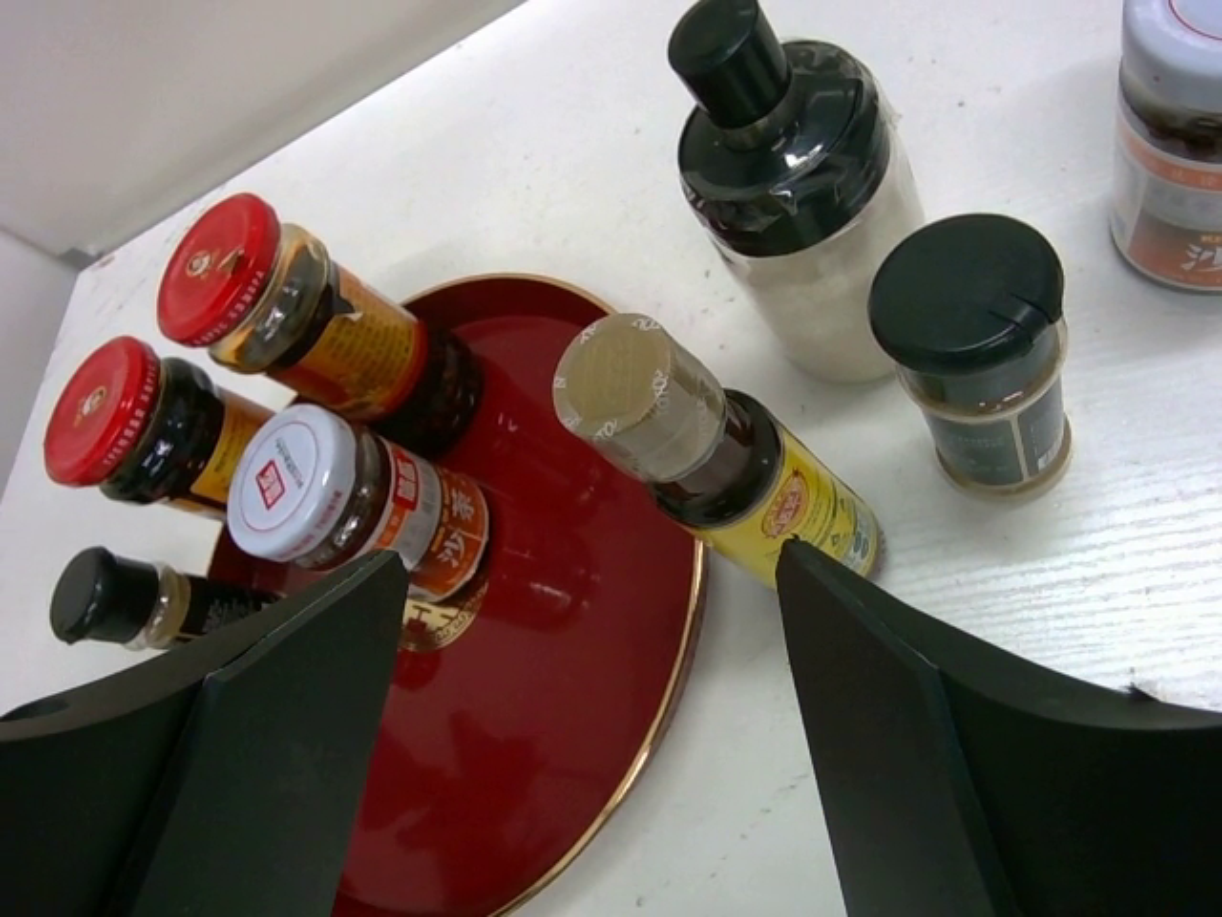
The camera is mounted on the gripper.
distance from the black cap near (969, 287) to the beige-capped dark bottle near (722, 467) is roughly 6.9 cm
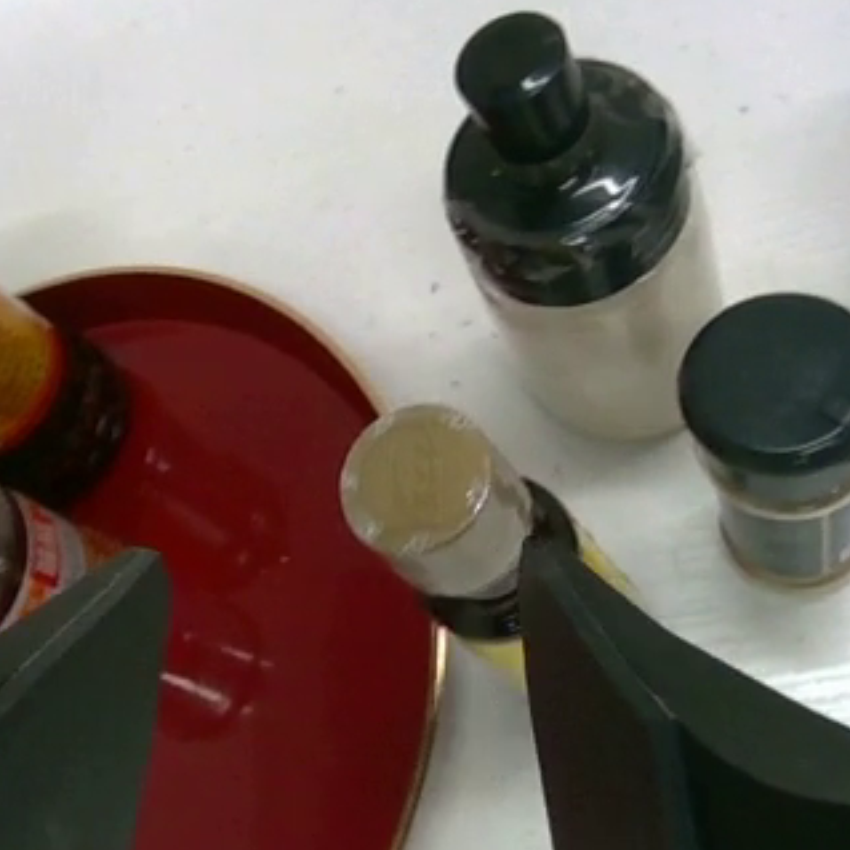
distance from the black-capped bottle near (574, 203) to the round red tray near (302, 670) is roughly 17.6 cm
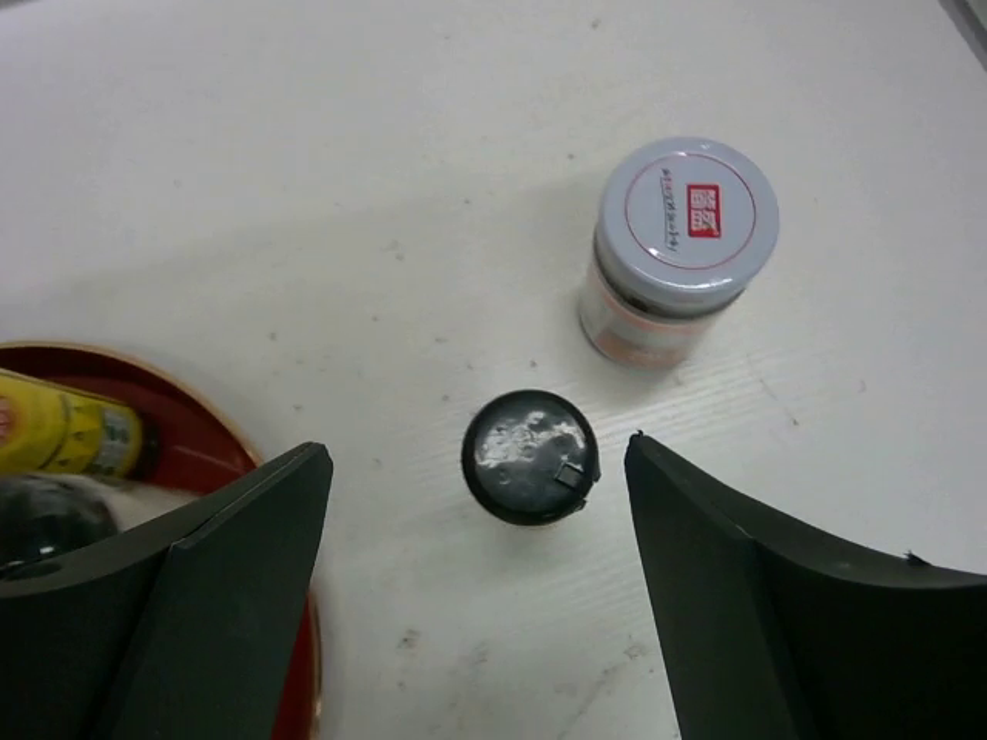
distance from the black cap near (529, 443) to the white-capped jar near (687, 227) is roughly 9.4 cm
